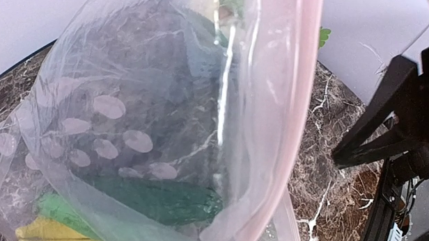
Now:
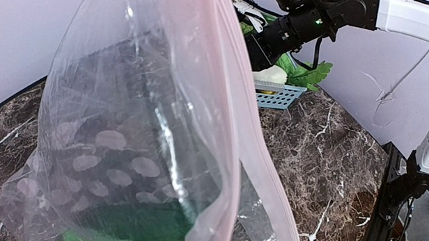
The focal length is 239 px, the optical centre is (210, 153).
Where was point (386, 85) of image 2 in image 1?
[386, 57]
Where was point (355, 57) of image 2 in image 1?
[353, 27]
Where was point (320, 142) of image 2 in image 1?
[318, 118]
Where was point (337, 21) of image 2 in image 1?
moved
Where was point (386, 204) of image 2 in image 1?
[389, 184]
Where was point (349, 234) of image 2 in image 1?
[351, 218]
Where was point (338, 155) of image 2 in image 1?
[337, 131]
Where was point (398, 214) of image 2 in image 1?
[401, 194]
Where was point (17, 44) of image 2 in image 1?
out of view
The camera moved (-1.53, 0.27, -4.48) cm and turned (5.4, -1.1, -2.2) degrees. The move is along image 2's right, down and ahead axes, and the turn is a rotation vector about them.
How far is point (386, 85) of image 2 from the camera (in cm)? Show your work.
Match in image 1: (386, 57)
Lens distortion: too large to triangulate
Estimated depth ≈ 55.0 cm
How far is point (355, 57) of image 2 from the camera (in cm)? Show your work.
Match in image 1: (353, 27)
Lens distortion: too large to triangulate
Estimated depth ≈ 57.2 cm
